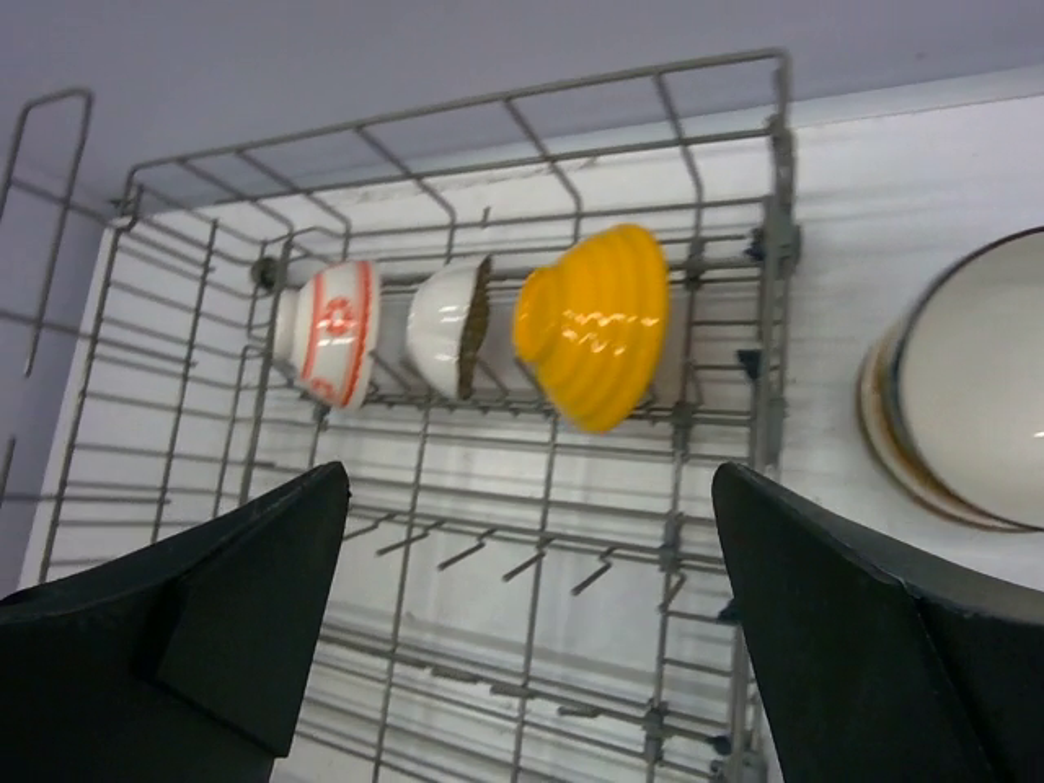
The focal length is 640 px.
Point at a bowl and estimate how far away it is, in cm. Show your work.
Location: (328, 322)
Edges: (319, 399), (334, 266)
Apparent size = √((334 - 319)² + (399 - 266)²) = 134 px
Physical size ≈ 9.3 cm
Distance from the camera = focal length · physical size / apparent size = 640 · 9.3 / 134 = 44.4 cm
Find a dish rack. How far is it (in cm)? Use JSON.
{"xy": [530, 627], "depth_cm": 45.6}
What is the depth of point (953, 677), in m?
0.07
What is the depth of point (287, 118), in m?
0.53
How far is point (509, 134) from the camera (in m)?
0.51
